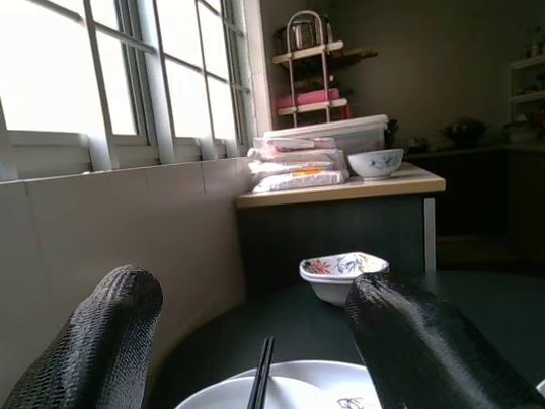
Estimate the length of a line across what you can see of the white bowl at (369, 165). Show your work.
Actual size ≈ 9.8 cm
Edges: (351, 168), (400, 162)
Size in pixels = √((400 - 351)² + (168 - 162)²) = 49 px
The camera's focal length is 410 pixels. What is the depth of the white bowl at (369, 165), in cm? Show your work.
Depth = focal length × actual size / size in pixels = 410 × 9.8 / 49 = 82.0 cm
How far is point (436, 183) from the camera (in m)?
0.783
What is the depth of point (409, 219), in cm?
80.8
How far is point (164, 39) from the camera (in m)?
0.800
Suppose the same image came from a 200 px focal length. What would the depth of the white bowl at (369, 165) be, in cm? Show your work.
Depth = focal length × actual size / size in pixels = 200 × 9.8 / 49 = 40.0 cm
